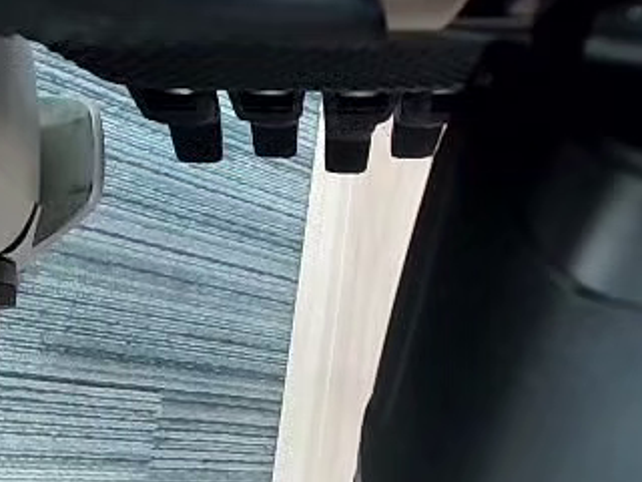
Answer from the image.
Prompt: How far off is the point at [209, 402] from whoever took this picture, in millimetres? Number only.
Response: 521

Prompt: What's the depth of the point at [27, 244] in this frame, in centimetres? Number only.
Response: 15.5

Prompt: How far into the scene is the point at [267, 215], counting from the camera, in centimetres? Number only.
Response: 58.1

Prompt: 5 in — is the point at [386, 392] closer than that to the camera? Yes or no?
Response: Yes.

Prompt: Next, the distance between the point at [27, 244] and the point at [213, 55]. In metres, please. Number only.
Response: 0.112

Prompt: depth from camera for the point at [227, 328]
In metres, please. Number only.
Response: 0.542

